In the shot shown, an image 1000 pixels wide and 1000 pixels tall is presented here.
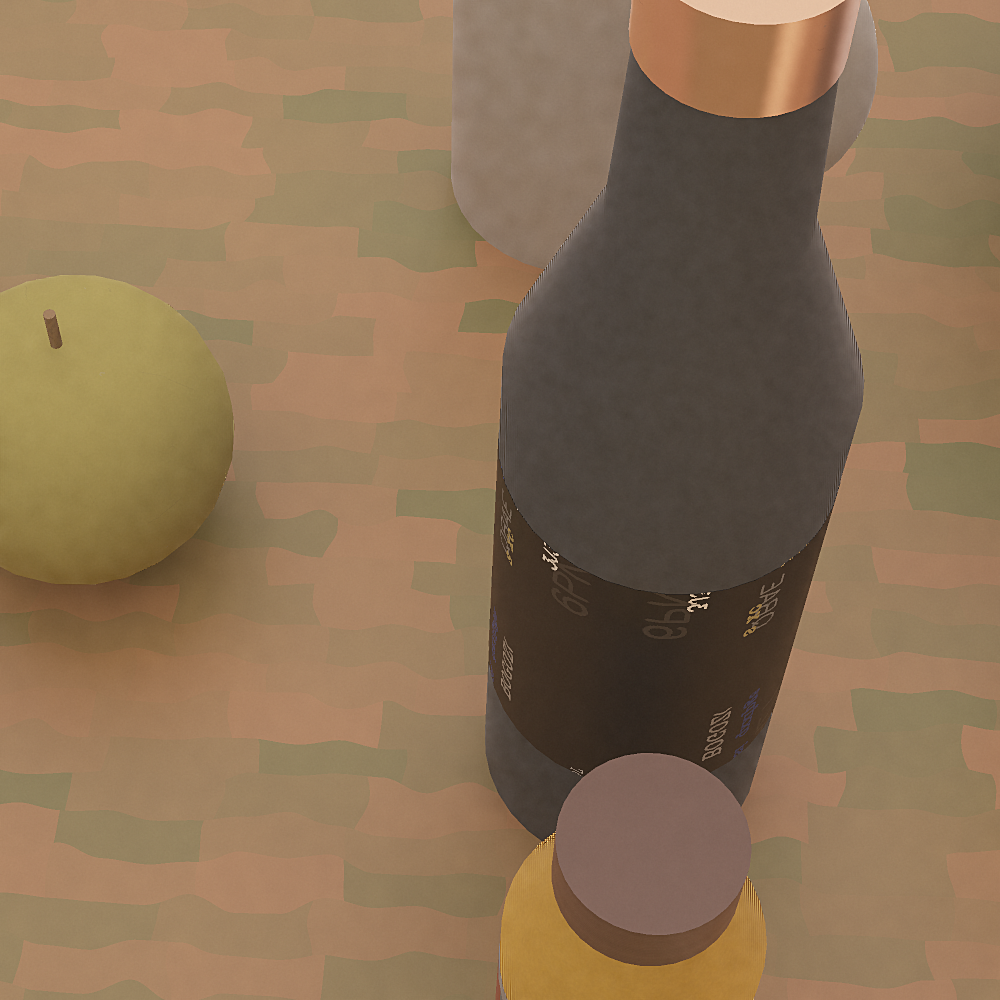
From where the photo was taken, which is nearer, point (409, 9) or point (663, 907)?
point (663, 907)

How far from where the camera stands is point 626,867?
325mm

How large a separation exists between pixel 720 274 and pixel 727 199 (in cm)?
1.6

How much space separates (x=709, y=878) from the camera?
32.4 cm

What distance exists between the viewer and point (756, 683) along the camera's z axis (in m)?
0.400

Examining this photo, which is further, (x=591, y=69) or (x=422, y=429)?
(x=422, y=429)

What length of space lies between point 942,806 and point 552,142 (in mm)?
176

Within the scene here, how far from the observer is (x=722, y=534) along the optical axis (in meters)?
0.344

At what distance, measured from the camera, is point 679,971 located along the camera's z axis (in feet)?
1.099

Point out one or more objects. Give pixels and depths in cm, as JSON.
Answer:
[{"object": "bottle", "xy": [674, 414], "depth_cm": 32.7}]

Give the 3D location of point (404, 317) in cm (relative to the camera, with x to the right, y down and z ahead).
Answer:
(-2.4, -4.5, 53.3)

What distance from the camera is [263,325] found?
0.530 metres

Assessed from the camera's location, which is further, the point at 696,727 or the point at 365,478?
the point at 365,478

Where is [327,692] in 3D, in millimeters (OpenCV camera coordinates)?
(-38, 43, 476)

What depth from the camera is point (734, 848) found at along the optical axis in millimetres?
327

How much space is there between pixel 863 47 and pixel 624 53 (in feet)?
0.174

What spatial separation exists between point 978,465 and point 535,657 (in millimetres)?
163

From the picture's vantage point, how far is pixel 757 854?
1.501 ft
